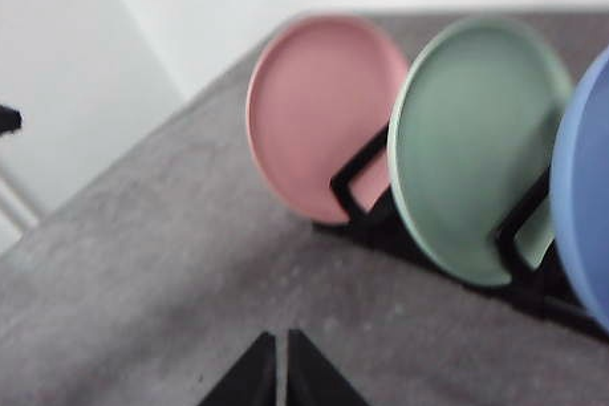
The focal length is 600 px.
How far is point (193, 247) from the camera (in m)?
0.701
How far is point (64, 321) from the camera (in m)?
0.695
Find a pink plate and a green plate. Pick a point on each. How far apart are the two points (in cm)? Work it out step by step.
Pink plate: pixel (328, 77), depth ≈ 58.2 cm
Green plate: pixel (482, 102), depth ≈ 45.8 cm
Offset across the image ≈ 11.7 cm
Depth offset = 58.2 - 45.8 = 12.4 cm
Straight-line distance = √(offset across the image² + depth offset²) = √(11.7² + 12.4²) = 17.0 cm
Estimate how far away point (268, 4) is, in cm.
117.9
